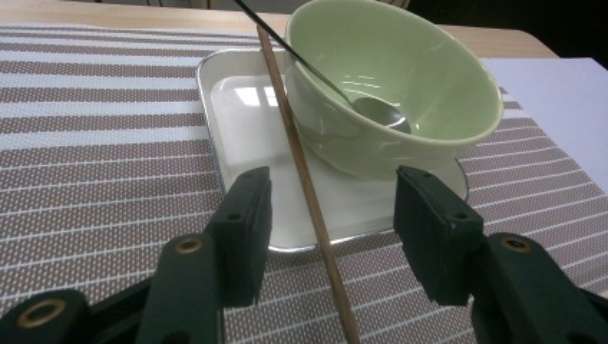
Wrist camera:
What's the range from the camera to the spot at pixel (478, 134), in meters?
Depth: 0.154 m.

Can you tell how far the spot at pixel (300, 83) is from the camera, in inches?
The spot at pixel (300, 83) sits about 5.6 in away.

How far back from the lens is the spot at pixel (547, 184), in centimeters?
It's roughly 24.2 cm from the lens.

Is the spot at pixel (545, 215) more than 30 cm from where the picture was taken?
No.

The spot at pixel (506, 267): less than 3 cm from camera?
No.

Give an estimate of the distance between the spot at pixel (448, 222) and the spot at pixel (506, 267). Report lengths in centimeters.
My estimate is 1.4 cm.

